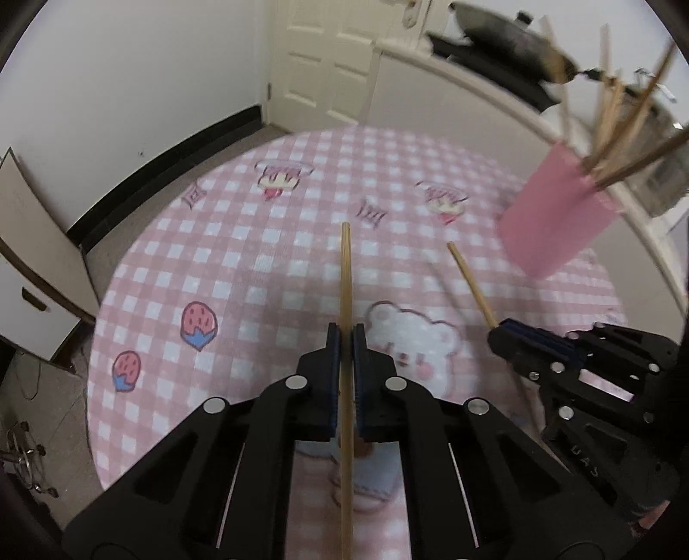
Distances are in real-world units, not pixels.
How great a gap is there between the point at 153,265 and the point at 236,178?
0.105 m

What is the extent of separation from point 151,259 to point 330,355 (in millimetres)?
162

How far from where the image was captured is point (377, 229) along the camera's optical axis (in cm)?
20.7

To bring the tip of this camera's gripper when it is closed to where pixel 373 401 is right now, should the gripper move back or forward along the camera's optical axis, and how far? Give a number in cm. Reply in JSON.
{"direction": "back", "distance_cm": 5.6}

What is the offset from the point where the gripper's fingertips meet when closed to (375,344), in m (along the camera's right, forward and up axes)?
(0.018, 0.029, -0.014)

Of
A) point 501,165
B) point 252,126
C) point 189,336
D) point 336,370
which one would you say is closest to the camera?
point 336,370

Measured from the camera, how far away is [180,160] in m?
1.201

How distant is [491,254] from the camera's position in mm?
212

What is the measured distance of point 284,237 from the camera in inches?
7.50

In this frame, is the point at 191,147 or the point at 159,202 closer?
the point at 159,202

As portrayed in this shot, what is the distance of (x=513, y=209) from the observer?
0.207 m

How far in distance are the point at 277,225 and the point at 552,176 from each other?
218 millimetres

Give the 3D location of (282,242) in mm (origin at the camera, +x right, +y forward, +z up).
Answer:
(-46, 188, 17)

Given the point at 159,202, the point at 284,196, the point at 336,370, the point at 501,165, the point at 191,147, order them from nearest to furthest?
the point at 336,370
the point at 284,196
the point at 501,165
the point at 159,202
the point at 191,147

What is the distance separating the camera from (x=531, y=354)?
4.31 inches

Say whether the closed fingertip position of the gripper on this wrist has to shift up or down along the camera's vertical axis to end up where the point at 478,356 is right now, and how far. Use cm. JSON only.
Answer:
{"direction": "down", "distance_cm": 2.9}

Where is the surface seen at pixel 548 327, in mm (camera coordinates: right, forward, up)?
(179, 181, -54)

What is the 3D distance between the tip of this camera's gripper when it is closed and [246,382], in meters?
0.067

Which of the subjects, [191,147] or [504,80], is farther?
[191,147]

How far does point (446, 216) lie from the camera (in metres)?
0.226

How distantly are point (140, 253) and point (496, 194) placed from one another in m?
0.353

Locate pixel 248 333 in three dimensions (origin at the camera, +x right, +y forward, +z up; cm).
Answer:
(-6.0, 15.1, -4.1)

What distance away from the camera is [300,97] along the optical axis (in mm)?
1195

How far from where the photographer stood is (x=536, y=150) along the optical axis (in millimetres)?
333

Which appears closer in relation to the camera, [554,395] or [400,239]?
[554,395]

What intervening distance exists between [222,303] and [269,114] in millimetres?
1639

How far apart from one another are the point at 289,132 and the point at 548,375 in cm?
165.6
